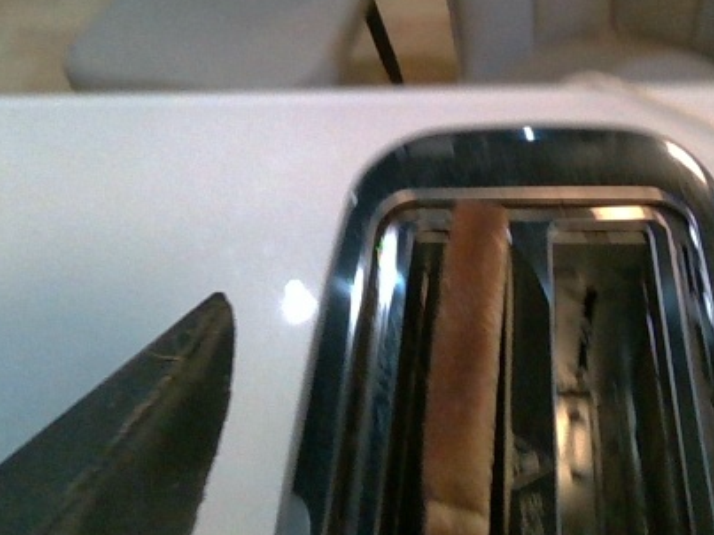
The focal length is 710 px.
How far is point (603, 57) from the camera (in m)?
1.03
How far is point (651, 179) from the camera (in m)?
0.27
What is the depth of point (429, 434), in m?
0.20
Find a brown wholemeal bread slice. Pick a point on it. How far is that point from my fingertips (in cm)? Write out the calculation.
Where the fingertips would meet: pixel (500, 324), depth ≈ 10.0 cm
Brown wholemeal bread slice: pixel (468, 372), depth ≈ 19.8 cm
Forward = object depth - fingertip depth = 19.8 - 10.0 = 9.8 cm
Right of the fingertips ≈ -0.1 cm
Down from the fingertips ≈ 3.6 cm
Straight-line distance = √(forward² + right² + down²) = √(9.8² + (-0.1)² + 3.6²) = 10.4 cm
